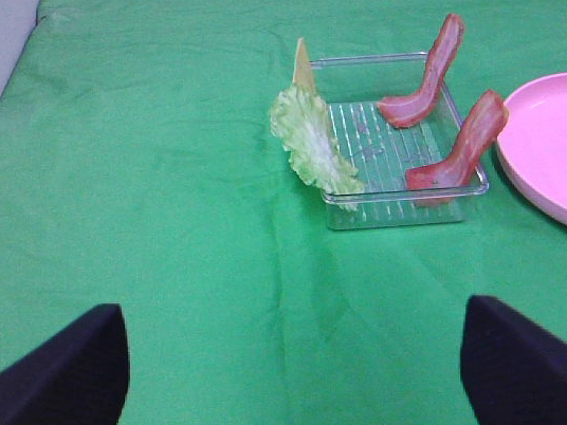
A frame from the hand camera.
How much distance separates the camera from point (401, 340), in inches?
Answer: About 15.1 inches from the camera.
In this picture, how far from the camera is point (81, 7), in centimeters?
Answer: 70.0 centimeters from the camera.
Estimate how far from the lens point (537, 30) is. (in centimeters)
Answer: Its depth is about 63.7 centimeters.
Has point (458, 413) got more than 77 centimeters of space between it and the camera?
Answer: Nope
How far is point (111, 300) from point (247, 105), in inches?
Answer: That's roughly 10.1 inches.
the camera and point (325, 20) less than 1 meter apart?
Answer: Yep
